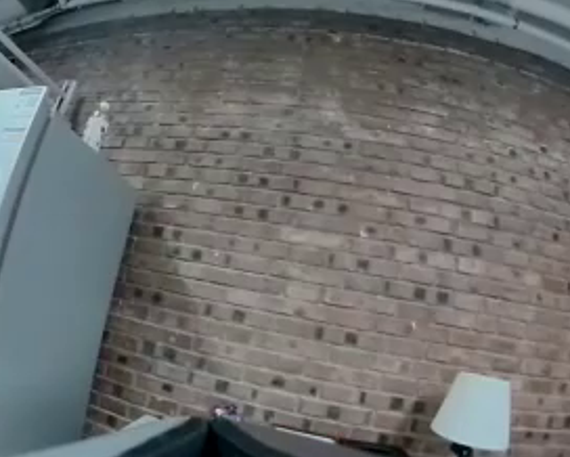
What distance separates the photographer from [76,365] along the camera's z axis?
0.77m

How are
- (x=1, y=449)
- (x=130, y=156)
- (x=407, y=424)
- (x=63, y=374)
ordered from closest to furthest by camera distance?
(x=1, y=449) → (x=63, y=374) → (x=407, y=424) → (x=130, y=156)

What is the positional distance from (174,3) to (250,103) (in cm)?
85.4

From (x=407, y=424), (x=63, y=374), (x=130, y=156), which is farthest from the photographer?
(x=130, y=156)

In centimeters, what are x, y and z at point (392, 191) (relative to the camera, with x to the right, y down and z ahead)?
(37.9, -13.0, 113.2)

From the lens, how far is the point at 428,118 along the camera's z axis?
1.23 m

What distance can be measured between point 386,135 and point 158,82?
0.98 meters

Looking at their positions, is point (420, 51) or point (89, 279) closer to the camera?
point (89, 279)

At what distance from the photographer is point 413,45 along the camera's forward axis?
134.3cm

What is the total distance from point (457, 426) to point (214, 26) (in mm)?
1794

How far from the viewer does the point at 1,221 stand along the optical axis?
0.46m

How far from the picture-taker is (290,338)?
0.98m

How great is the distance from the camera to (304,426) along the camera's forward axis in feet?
2.96

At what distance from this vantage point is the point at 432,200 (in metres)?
1.13

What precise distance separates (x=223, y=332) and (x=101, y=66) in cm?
142.0

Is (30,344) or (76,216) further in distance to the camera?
(76,216)

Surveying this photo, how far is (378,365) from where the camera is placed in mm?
966

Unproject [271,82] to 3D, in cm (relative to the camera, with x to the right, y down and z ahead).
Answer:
(-3.9, -59.8, 127.1)

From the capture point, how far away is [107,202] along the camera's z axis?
858 millimetres

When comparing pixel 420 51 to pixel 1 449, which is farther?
pixel 420 51

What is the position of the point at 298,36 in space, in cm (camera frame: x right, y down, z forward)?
(8.9, -85.5, 135.1)

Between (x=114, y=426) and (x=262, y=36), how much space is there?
1719 mm

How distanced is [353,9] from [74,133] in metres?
1.40
